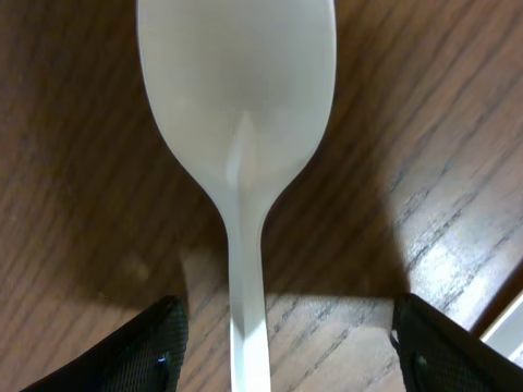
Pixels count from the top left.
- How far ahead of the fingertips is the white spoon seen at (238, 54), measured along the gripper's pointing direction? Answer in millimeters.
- 6 mm.
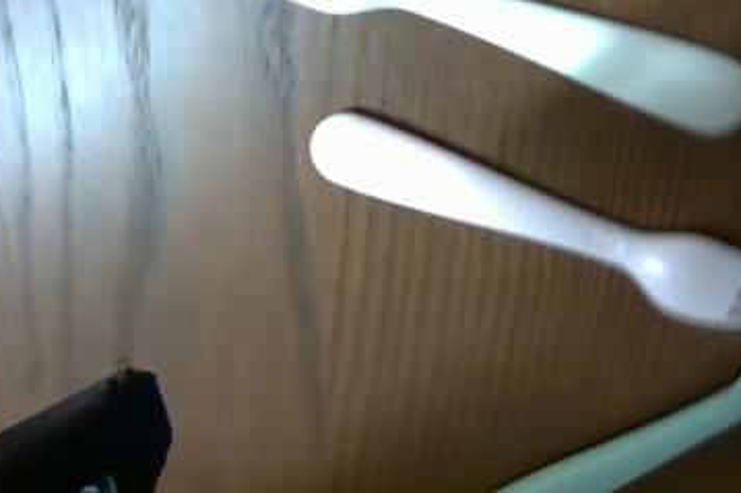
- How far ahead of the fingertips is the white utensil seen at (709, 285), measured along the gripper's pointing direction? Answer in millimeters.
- 106 mm.
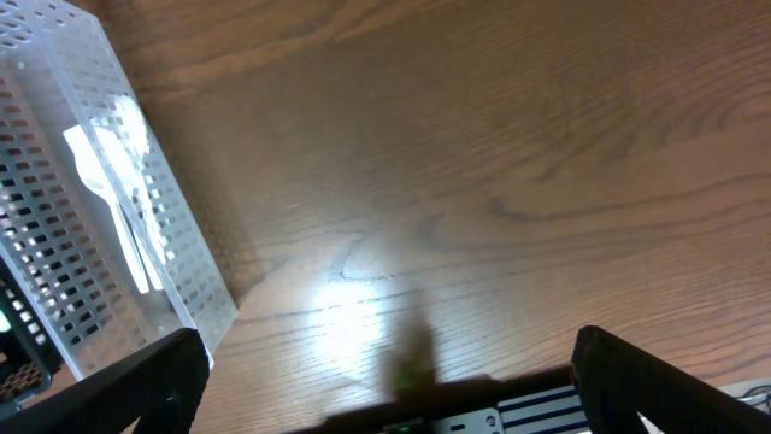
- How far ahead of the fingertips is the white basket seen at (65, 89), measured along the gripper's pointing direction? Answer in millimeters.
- 223 mm.
